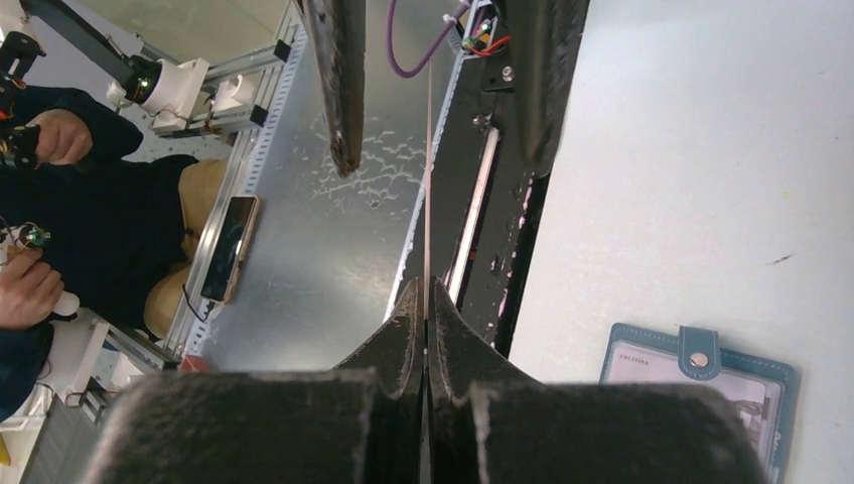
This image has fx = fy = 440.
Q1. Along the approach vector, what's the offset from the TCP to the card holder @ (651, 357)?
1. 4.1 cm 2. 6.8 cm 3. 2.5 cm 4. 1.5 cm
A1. 1

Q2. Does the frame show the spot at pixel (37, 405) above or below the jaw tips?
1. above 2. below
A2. 2

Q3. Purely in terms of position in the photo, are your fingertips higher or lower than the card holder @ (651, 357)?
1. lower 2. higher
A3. 2

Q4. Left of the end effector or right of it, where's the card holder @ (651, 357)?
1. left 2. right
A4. 2

